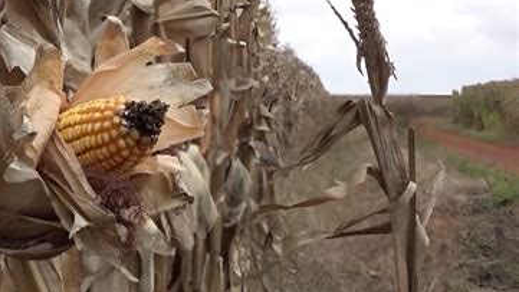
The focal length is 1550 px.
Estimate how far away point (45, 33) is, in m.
1.322
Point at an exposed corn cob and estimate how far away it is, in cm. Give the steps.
Pixel: (112, 131)
Opposite edges: (62, 137), (163, 124)
Span in pixels = sqrt((163 - 62)**2 + (137 - 124)**2) = 102 px
Physical span ~ 7.5 cm
Depth = focal length * physical span / span in pixels = 1550 * 7.5 / 102 = 114.0 cm
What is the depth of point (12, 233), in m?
1.194
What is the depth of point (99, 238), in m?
1.176
